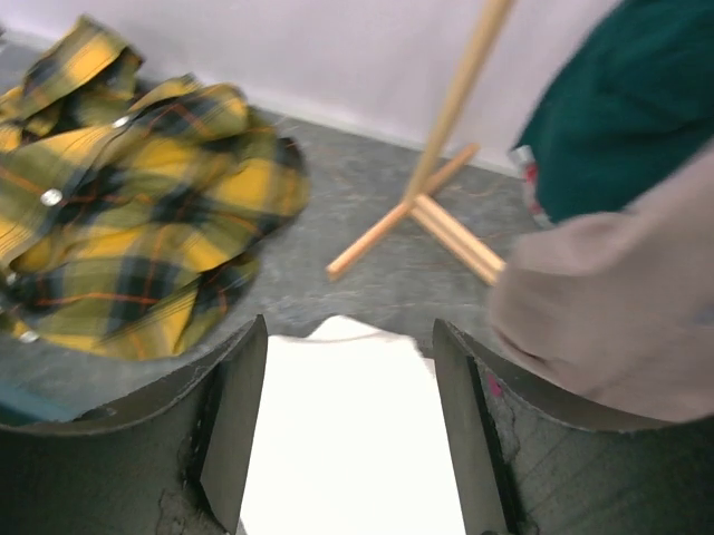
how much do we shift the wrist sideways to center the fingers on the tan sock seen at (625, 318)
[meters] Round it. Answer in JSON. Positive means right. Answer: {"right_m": 0.12}
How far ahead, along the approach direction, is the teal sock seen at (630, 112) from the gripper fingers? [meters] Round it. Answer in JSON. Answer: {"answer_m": 0.08}
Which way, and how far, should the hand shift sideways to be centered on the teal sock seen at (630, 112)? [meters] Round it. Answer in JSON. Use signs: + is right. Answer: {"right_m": 0.11}
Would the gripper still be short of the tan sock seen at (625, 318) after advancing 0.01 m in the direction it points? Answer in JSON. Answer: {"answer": true}
